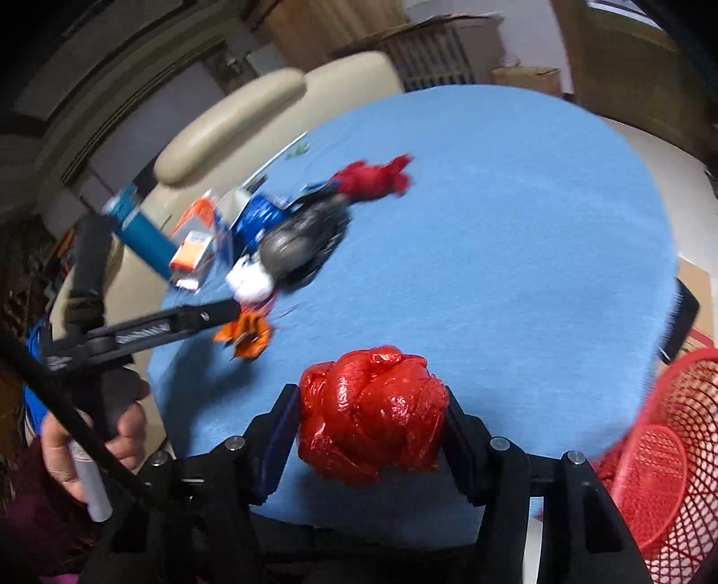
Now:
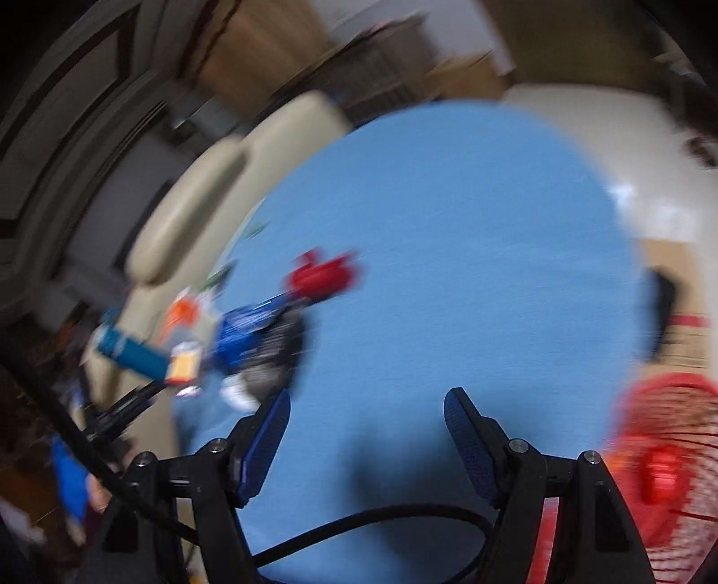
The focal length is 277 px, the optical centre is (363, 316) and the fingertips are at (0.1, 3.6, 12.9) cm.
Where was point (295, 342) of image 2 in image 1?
[328, 224]
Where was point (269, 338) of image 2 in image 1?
[300, 215]
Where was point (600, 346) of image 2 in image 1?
[640, 288]
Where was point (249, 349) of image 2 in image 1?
[274, 225]
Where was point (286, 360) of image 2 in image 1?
[313, 235]
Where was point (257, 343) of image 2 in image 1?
[287, 219]
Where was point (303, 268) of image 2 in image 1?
[352, 166]
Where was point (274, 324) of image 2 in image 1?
[311, 202]
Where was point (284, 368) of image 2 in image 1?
[308, 240]
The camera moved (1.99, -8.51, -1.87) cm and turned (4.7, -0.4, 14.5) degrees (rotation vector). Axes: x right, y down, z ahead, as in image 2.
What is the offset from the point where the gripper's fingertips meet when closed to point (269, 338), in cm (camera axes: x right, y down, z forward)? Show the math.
Same point in image 1: (300, 215)
Lens distortion: too large to triangulate
Depth by eye ≈ 27.6 cm
Right of the camera ≈ -9.8 cm
Down from the camera ≈ 2.4 cm
From the fingertips = (right, down, depth) - fingertips = (-9.8, 2.4, 27.6) - (0.1, 3.6, 12.9) = (-9.9, -1.2, 14.7) cm
Between the fingers? no
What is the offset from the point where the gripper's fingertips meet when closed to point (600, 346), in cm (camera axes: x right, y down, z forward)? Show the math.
Same point in image 1: (640, 288)
Lens distortion: too large to triangulate
Depth by eye ≈ 14.1 cm
Right of the camera ≈ 16.8 cm
Down from the camera ≈ 2.1 cm
From the fingertips = (right, down, depth) - fingertips = (16.8, 2.1, 14.1) - (0.1, 3.6, 12.9) = (16.7, -1.5, 1.2) cm
Between the fingers? no
